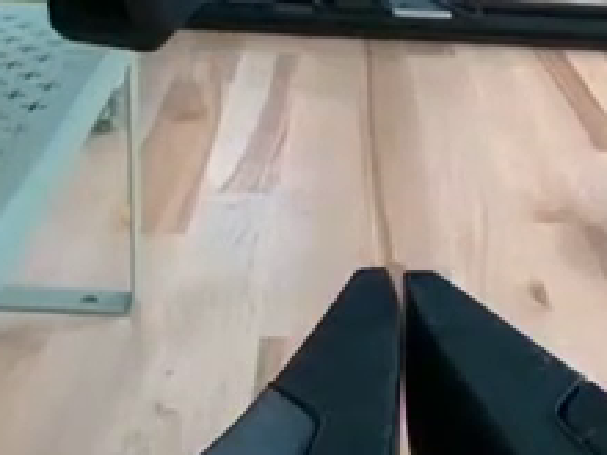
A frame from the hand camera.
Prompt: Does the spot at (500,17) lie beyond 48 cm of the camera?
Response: Yes.

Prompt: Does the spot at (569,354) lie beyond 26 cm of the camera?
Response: Yes.

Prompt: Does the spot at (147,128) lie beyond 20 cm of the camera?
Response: Yes.

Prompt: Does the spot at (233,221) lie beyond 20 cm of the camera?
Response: Yes.

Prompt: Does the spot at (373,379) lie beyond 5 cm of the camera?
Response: Yes.

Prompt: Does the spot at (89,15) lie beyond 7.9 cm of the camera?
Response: Yes.

